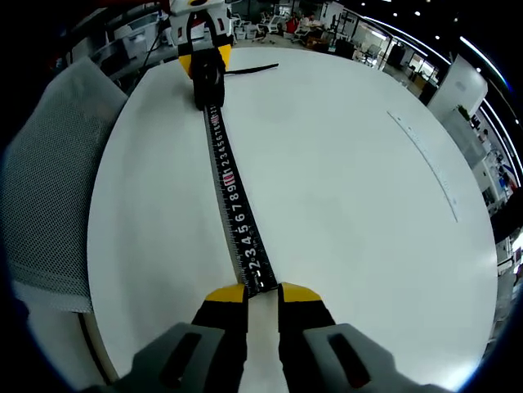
What depth would a depth sensor at the camera report for the tape measure @ (249,257)?
12.9 centimetres
Looking at the picture, what's the actual width of the tape measure @ (249,257)?
2.6 centimetres
